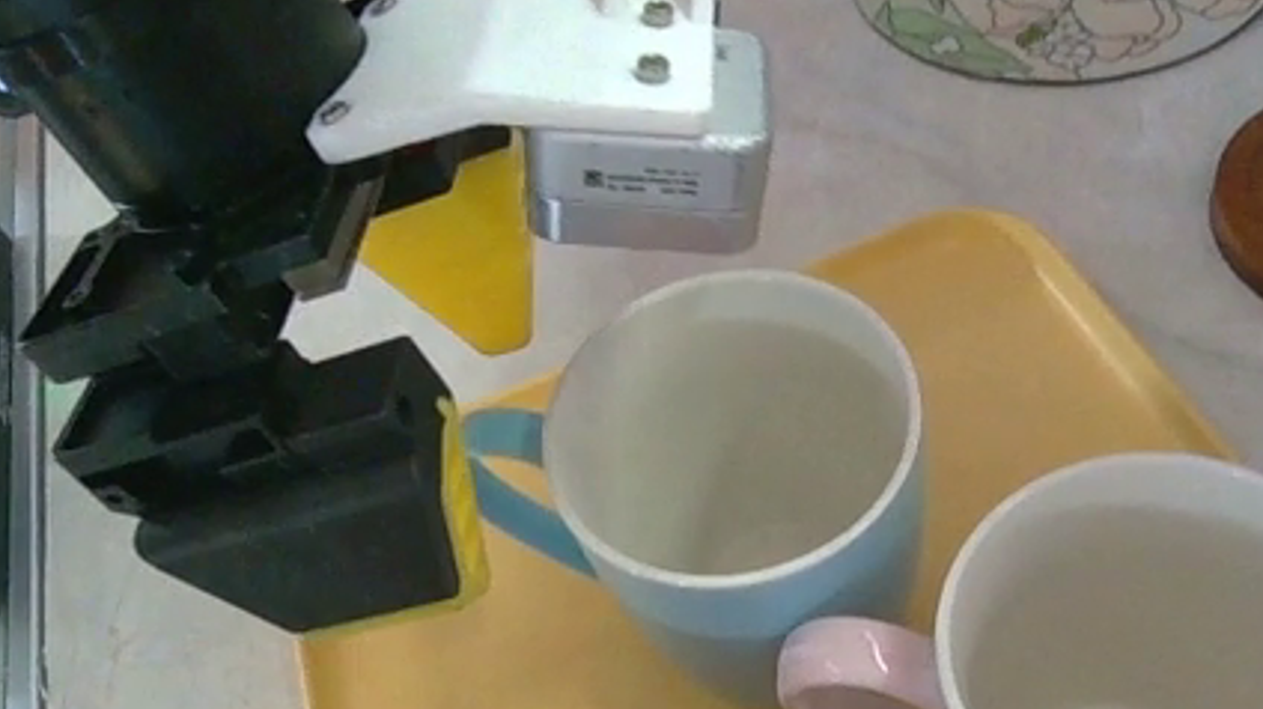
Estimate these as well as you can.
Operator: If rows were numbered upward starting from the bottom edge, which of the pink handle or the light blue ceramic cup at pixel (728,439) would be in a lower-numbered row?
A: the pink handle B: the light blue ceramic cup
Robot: A
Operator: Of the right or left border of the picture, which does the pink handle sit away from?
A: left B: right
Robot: A
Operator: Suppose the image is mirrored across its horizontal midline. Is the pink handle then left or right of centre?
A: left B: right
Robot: B
